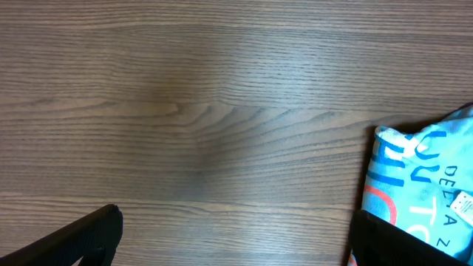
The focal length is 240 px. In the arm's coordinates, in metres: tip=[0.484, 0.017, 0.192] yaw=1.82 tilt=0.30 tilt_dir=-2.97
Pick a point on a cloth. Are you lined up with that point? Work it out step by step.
Cloth: pixel (419, 174)
Spot straight below the gripper: (232, 136)
Offset right in the image ≈ 0.208 m
Offset up in the image ≈ -0.035 m
Image right, in the arm's axes = (cos(yaw), sin(yaw)) = (cos(1.82), sin(1.82)) = (-0.247, 0.969)
Image up, in the arm's axes = (-sin(yaw), cos(yaw)) = (-0.969, -0.247)
Move = offset right · image right + offset up · image up = 0.208 · (-0.247, 0.969) + (-0.035) · (-0.969, -0.247) = (-0.017, 0.210) m
New position = tip + move = (0.484, 0.017) + (-0.017, 0.210) = (0.467, 0.227) m
Distance to move = √((-0.017)² + 0.210²) = 0.211 m
Lined up (within 0.02 m)? 0.211 ≥ 0.02, so no
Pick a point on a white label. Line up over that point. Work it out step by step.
White label: pixel (462, 205)
Spot straight below the gripper: (232, 136)
Offset right in the image ≈ 0.260 m
Offset up in the image ≈ -0.071 m
Image right, in the arm's axes = (cos(yaw), sin(yaw)) = (cos(1.82), sin(1.82)) = (-0.247, 0.969)
Image up, in the arm's axes = (-sin(yaw), cos(yaw)) = (-0.969, -0.247)
Move = offset right · image right + offset up · image up = 0.260 · (-0.247, 0.969) + (-0.071) · (-0.969, -0.247) = (0.005, 0.269) m
New position = tip + move = (0.484, 0.017) + (0.005, 0.269) = (0.489, 0.286) m
Distance to move = √(0.005² + 0.269²) = 0.269 m
Lined up before the move (within 0.02 m)? 0.269 ≥ 0.02, so no
